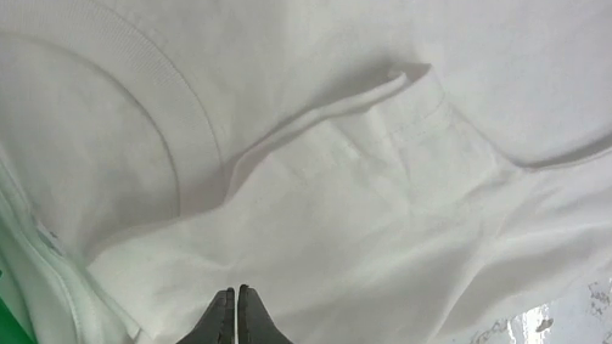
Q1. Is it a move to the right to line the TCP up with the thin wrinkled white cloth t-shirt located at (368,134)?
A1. Yes.

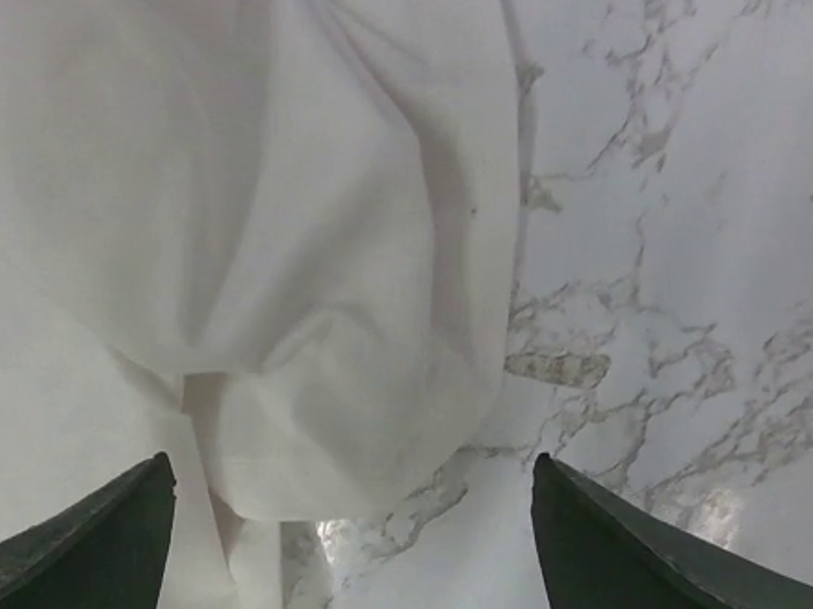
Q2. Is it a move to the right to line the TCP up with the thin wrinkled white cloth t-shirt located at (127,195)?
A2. No.

